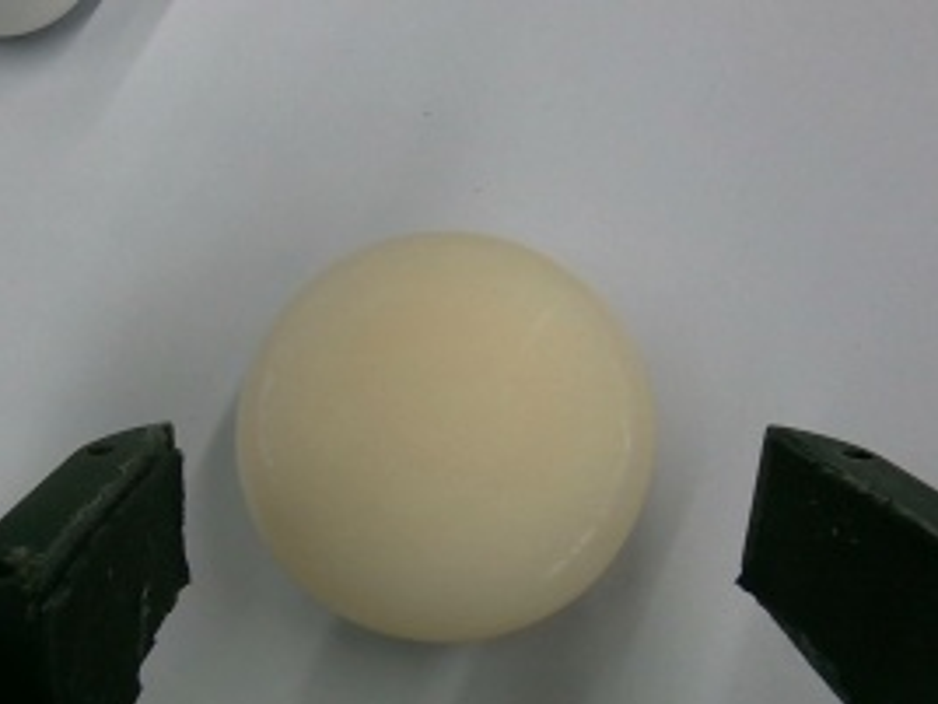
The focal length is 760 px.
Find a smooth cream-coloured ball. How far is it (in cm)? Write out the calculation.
Pixel: (446, 397)
Endpoints: (239, 437), (652, 437)
Span in pixels = 652 - 239 = 413 px
Actual span ≈ 6.3 cm
Distance from the camera = focal length * actual span / span in pixels = 760 * 6.3 / 413 = 11.6 cm
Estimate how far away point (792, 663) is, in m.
0.14
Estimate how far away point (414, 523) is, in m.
0.11
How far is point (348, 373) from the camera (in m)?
0.12
